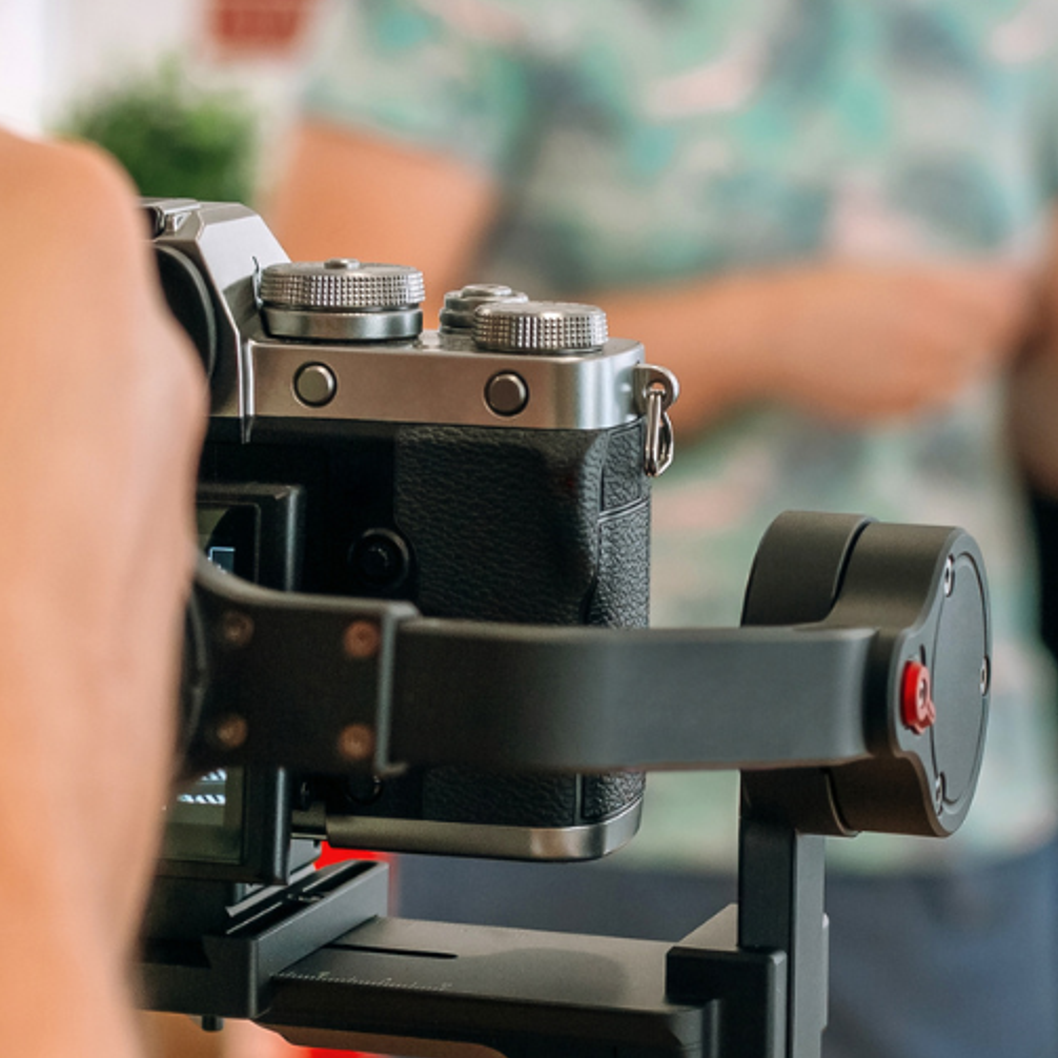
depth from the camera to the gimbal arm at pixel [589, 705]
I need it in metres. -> 0.375 metres
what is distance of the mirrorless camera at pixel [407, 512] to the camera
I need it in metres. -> 0.410 metres
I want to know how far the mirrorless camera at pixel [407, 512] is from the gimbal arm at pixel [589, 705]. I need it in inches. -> 2.0 inches
